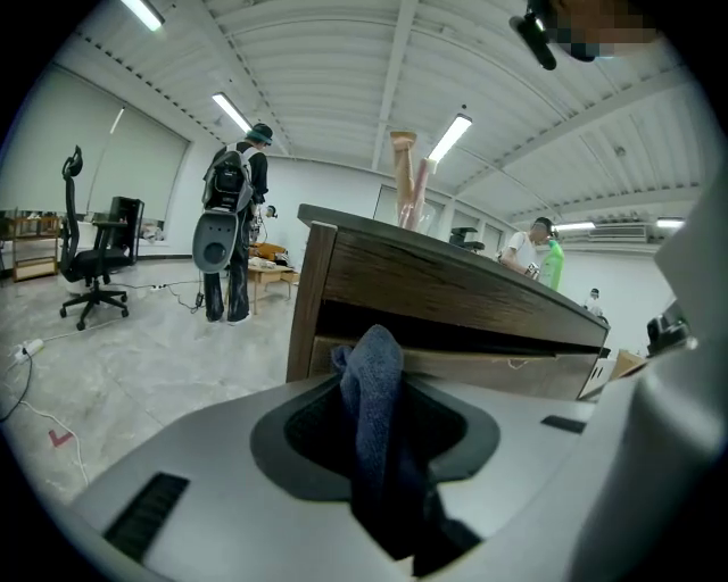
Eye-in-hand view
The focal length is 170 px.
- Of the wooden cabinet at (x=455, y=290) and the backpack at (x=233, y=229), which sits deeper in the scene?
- Farther: the backpack
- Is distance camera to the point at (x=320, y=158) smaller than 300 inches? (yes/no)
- Yes.
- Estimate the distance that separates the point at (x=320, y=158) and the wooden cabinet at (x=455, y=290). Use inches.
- Close to 168.2 inches.
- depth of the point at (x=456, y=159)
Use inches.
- I'd estimate 93.5 inches.
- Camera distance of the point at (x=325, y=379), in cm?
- Estimated at 9.2 centimetres.
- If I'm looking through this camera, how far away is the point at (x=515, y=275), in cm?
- Roughly 14.3 centimetres from the viewpoint.
